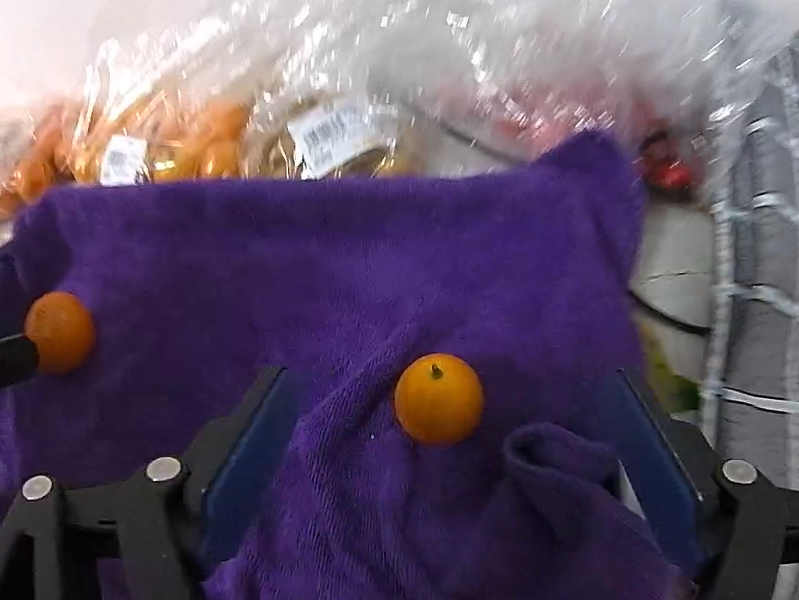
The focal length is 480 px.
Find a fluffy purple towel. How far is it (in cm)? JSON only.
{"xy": [478, 583], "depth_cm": 12.8}
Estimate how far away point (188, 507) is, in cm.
6.1
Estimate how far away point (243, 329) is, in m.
0.204
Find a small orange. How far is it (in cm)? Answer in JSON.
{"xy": [439, 400], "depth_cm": 15.2}
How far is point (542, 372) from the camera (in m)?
0.174
